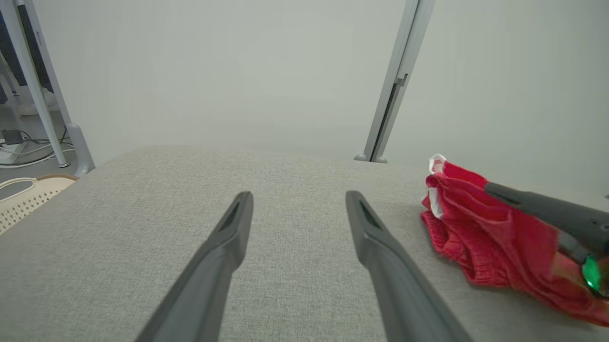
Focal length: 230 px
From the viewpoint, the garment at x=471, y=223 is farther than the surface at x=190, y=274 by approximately 16.7cm.
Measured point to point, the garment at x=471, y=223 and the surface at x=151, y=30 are 80.9cm apart.
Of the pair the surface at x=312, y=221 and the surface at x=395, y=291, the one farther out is the surface at x=312, y=221.
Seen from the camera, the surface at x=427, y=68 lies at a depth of 64.5cm.
